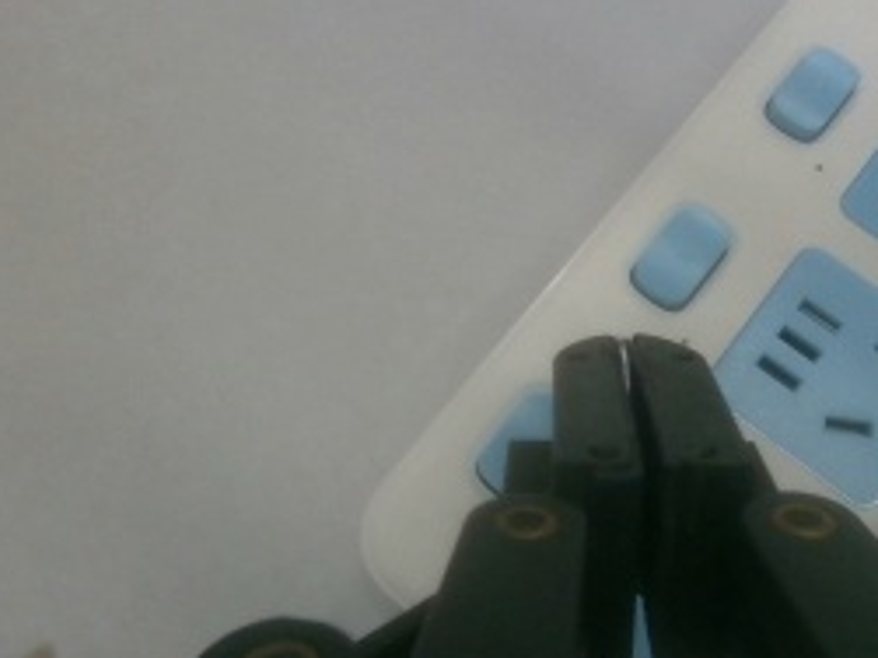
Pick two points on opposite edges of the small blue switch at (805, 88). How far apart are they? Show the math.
True size ≈ 1.1 cm
Edges: (787, 75), (834, 110)
Size in pixels = sqrt((834 - 787)^2 + (110 - 75)^2) = 59 px
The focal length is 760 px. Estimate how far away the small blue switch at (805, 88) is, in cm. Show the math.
Depth = focal length * true size / size in pixels = 760 * 1.1 / 59 = 14.2 cm
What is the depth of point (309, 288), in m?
0.162
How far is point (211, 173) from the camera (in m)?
0.169
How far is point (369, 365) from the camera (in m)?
0.159
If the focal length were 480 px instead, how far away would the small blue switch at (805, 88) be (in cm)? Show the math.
Depth = focal length * true size / size in pixels = 480 * 1.1 / 59 = 8.9 cm
